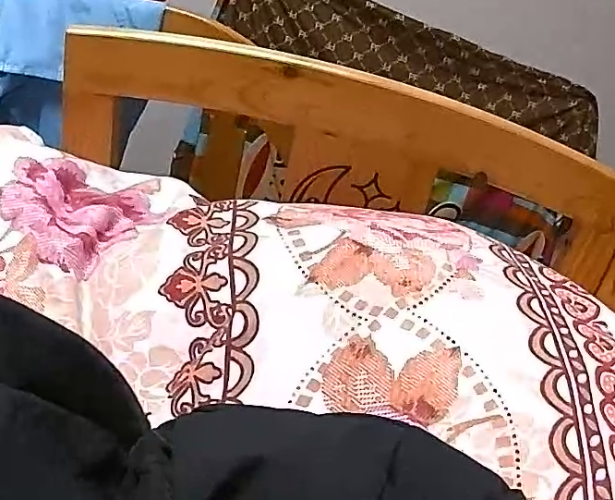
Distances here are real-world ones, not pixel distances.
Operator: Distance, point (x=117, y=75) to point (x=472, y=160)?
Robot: 0.279 metres.
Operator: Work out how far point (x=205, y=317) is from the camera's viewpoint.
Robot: 0.267 metres.
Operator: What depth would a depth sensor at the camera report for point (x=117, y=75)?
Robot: 0.412 metres.
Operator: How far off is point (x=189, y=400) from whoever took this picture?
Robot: 0.247 metres.
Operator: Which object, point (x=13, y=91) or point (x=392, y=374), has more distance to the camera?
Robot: Point (x=13, y=91).
